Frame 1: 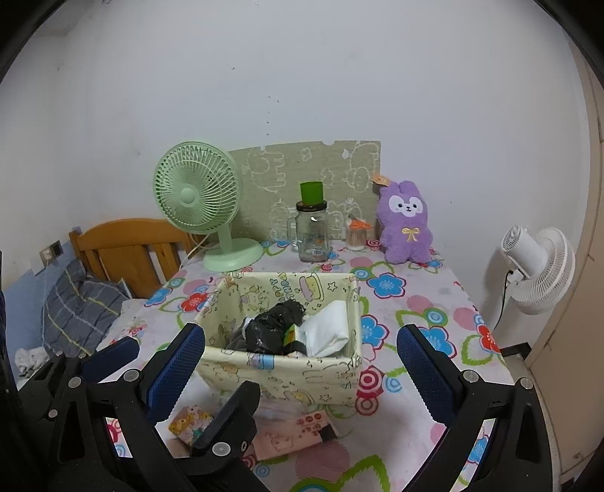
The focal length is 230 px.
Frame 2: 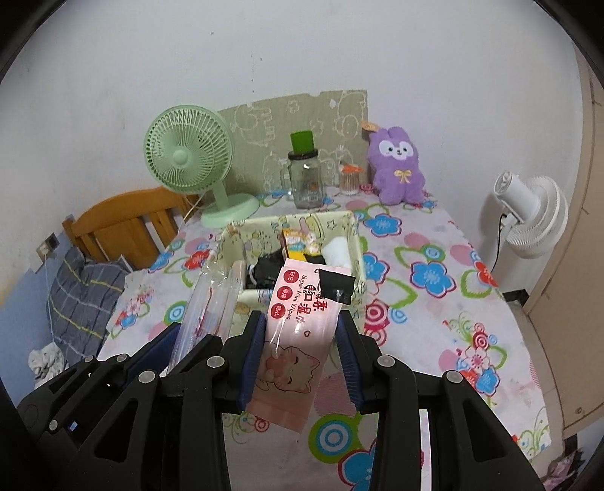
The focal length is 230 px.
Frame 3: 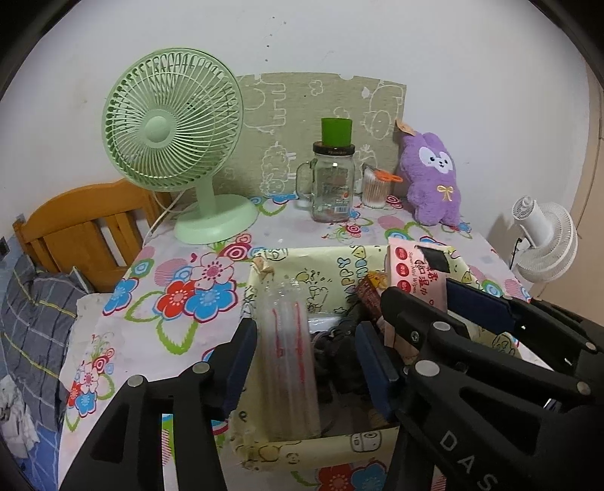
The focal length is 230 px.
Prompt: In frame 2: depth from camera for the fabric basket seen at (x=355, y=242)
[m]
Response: about 0.28 metres

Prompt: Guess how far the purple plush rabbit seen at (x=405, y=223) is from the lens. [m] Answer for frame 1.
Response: about 0.50 metres

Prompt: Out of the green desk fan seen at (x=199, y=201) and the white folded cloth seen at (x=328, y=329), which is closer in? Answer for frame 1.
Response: the white folded cloth

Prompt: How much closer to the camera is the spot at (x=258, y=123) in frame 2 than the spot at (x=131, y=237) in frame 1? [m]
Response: 0.19 metres

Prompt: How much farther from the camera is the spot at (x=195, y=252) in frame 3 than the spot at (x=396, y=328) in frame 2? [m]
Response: 0.08 metres

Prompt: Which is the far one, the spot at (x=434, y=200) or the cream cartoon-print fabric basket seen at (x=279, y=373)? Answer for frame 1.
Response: the spot at (x=434, y=200)

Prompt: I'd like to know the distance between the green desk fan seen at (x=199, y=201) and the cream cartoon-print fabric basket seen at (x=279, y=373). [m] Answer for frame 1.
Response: about 0.37 metres

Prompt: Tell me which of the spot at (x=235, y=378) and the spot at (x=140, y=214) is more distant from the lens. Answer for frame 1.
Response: the spot at (x=140, y=214)

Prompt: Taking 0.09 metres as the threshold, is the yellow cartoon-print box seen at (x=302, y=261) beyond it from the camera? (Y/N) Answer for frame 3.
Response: Y

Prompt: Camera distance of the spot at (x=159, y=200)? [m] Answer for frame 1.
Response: about 0.46 metres

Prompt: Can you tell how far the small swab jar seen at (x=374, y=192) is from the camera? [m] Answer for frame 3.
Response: about 0.45 metres

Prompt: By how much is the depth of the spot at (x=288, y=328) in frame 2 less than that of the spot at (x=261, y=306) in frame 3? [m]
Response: 0.04 metres

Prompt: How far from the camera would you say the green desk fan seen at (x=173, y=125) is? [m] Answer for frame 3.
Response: about 0.21 metres

